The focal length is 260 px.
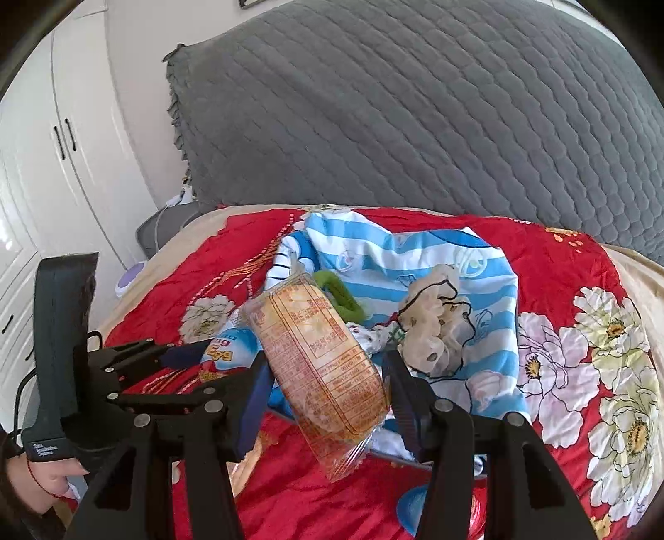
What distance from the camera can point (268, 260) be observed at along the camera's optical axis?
409 mm

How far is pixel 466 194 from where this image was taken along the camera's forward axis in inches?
17.40

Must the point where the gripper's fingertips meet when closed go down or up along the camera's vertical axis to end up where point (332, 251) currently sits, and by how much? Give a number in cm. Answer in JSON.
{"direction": "up", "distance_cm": 8.4}

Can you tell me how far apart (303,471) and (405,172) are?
0.528 meters

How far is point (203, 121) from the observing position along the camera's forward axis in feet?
1.784

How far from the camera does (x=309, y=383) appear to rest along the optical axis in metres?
0.103

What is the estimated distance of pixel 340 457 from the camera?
97 mm

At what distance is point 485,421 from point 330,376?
65 mm

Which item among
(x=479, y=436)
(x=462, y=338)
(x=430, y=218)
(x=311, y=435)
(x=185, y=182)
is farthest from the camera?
(x=185, y=182)

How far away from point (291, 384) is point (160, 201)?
1.655m

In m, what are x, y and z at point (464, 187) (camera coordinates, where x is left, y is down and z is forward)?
(-0.273, -0.206, 0.437)

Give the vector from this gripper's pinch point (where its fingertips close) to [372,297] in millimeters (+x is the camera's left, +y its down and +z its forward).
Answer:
(-52, -26, 188)

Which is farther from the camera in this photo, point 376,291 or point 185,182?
point 185,182

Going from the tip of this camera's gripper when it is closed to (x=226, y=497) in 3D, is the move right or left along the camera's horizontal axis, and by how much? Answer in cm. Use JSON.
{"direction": "left", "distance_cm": 2.5}

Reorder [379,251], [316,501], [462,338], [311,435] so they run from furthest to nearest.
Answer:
[379,251] → [462,338] → [316,501] → [311,435]

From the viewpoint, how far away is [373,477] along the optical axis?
0.169 metres

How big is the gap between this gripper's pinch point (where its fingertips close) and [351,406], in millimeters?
34

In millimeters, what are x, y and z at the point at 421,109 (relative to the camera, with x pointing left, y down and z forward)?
(-176, -347, 381)

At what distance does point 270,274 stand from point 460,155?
421mm

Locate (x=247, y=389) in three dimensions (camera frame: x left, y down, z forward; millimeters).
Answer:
(30, 37, 85)

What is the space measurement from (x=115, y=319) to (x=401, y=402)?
0.592 meters

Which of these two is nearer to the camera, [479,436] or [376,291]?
[479,436]

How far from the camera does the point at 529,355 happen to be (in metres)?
0.199

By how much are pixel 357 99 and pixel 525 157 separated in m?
0.358

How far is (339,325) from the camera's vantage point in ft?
0.374

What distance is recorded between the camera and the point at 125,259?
115.7 centimetres

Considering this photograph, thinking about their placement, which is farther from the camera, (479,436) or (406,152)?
(406,152)
